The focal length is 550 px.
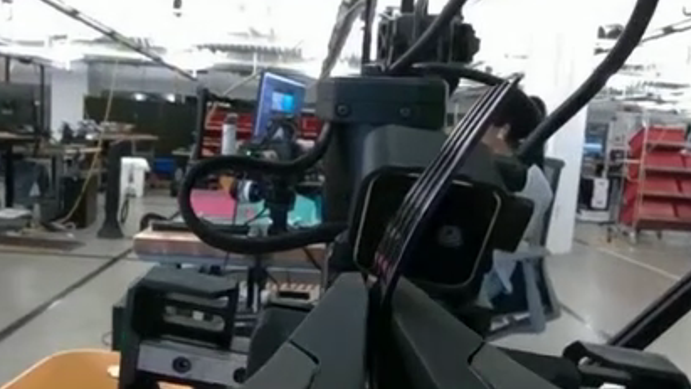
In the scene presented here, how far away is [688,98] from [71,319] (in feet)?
18.49

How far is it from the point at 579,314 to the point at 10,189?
5097 mm

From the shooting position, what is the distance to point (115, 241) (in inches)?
190.49

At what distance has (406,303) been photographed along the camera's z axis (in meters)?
0.09

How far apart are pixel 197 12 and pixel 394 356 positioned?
5673mm

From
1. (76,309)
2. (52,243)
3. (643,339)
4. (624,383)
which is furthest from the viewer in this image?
(52,243)

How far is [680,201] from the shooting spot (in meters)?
5.43

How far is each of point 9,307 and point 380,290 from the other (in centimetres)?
367.8

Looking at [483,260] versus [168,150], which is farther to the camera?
[168,150]

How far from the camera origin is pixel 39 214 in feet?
16.73

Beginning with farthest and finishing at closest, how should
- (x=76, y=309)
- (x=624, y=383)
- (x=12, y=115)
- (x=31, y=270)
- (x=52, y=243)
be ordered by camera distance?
(x=12, y=115), (x=52, y=243), (x=31, y=270), (x=76, y=309), (x=624, y=383)

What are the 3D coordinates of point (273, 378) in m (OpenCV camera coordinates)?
(-0.009, 0.022, 0.063)

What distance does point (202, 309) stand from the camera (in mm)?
179

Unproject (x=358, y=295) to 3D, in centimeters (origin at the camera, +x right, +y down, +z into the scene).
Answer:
(0.2, 1.7, 9.1)

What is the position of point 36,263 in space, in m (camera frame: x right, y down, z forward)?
(-2.335, 0.519, 3.981)

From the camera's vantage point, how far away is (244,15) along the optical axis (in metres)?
5.27

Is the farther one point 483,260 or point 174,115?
point 174,115

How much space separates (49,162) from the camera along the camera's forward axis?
205.55 inches

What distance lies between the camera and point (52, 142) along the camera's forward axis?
204.82 inches

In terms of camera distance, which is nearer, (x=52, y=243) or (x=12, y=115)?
(x=52, y=243)

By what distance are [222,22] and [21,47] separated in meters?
2.05

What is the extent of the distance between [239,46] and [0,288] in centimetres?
306.9

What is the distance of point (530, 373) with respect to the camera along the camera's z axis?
2.64 inches
